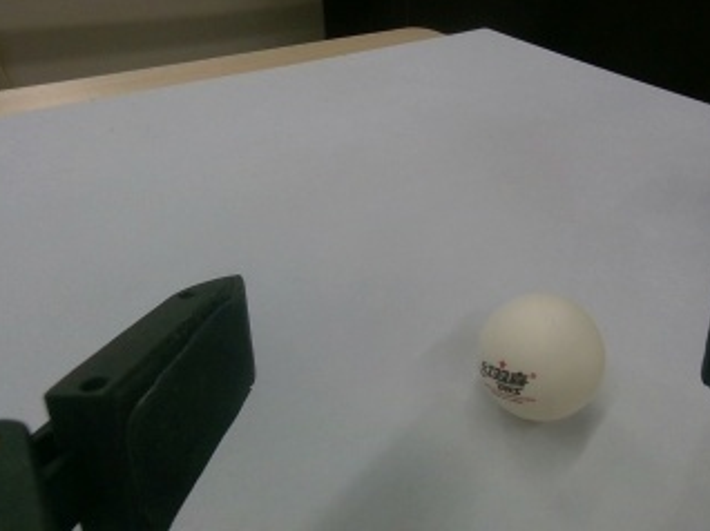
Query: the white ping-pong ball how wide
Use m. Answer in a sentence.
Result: From the image, the width of the white ping-pong ball is estimated at 0.037 meters.
